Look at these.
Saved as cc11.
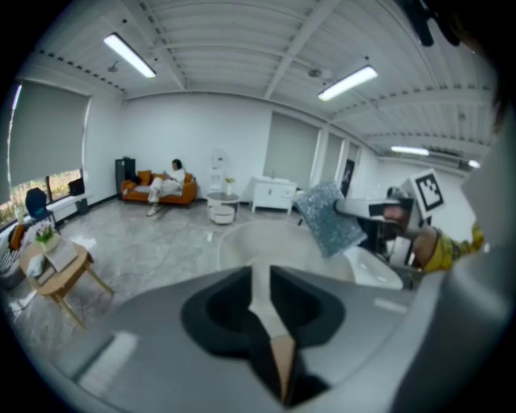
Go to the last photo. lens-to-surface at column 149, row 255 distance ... 3 feet
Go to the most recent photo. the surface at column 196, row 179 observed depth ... 9 feet
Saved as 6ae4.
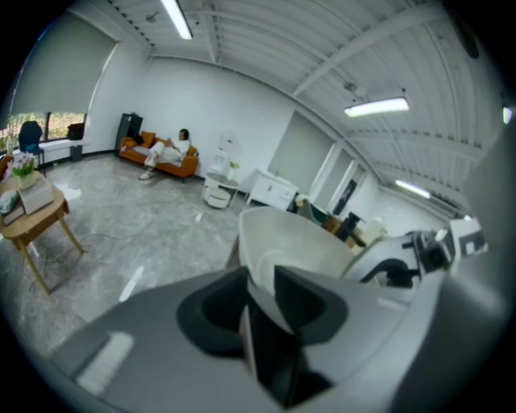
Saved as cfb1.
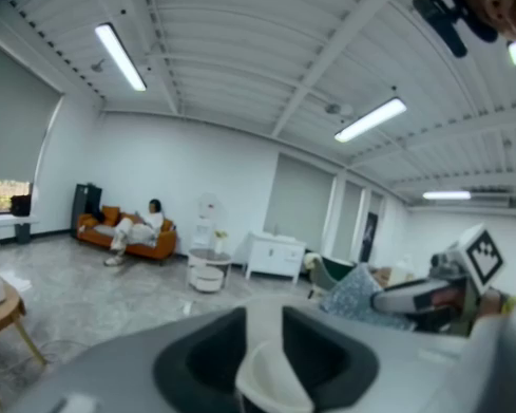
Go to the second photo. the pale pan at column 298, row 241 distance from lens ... 1 foot
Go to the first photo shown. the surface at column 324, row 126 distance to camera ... 9 feet
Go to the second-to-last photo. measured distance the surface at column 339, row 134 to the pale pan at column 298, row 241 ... 12 feet
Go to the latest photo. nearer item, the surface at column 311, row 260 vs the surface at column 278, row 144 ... The surface at column 311, row 260
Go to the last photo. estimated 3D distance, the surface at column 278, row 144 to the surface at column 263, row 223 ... 5 feet
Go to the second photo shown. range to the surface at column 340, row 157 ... 10 feet
